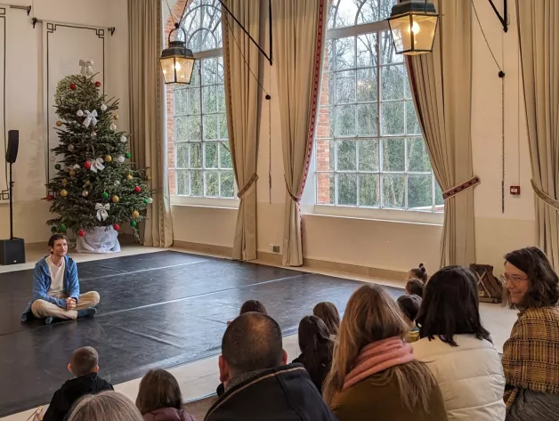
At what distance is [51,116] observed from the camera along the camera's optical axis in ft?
35.5

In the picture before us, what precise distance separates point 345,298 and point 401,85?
2.52 m

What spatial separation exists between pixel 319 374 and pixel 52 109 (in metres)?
8.81

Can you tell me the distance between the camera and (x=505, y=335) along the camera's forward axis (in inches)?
214

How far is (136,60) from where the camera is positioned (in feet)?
35.9

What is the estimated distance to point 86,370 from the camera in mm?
3394

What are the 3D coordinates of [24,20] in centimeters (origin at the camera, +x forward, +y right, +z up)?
(1046, -378, 281)

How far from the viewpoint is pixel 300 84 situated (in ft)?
27.5

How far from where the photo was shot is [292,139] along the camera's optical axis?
8.56 meters

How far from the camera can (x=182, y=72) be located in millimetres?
8069

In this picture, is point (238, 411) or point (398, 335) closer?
point (238, 411)

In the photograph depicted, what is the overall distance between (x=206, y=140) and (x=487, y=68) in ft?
15.8

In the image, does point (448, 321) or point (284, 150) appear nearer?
point (448, 321)

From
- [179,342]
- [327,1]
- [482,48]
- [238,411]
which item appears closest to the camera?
[238,411]

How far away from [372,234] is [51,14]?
6196mm

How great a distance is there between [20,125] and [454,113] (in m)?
6.65

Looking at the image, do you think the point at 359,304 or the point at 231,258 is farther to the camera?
the point at 231,258

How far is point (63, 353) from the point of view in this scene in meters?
5.34

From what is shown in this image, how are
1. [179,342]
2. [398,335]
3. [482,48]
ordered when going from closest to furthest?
[398,335] < [179,342] < [482,48]

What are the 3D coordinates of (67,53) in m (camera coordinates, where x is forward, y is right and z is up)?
(10.94, -3.28, 2.42)

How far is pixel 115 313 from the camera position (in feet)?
21.4

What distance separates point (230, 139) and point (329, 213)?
1.75 metres

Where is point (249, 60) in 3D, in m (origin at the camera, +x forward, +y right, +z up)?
(9.11, -0.39, 1.93)
